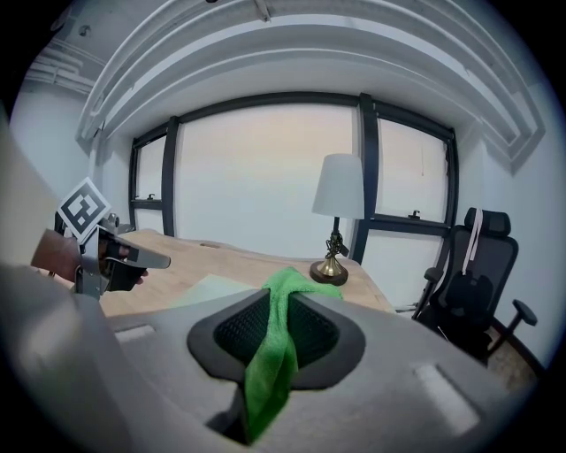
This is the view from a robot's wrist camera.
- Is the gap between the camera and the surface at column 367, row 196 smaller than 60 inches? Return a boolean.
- True
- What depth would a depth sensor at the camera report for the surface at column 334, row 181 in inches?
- Relative to the camera, the surface at column 334, row 181 sits at a depth of 12.7 inches.
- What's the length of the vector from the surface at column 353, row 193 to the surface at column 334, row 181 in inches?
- The 3D distance between the surface at column 353, row 193 and the surface at column 334, row 181 comes to 2.2 inches.
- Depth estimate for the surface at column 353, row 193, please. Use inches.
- The z-distance from the camera to the surface at column 353, row 193 is 12.2 inches.
